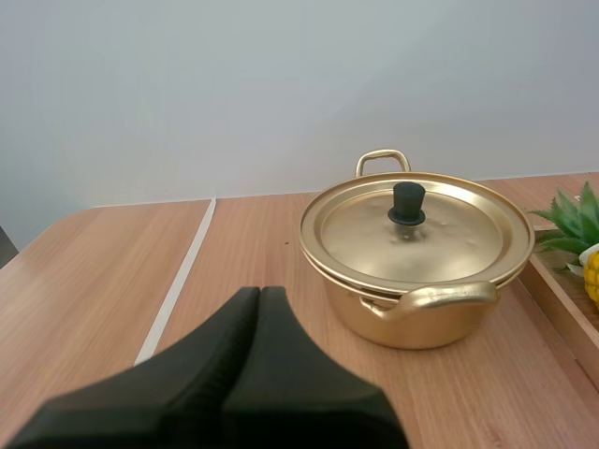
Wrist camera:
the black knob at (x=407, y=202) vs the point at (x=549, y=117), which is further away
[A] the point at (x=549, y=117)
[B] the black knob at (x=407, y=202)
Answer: [A]
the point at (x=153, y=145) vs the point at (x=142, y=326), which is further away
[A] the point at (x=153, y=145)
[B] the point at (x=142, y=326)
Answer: [A]
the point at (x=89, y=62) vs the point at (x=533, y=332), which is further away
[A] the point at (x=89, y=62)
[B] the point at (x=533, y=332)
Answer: [A]
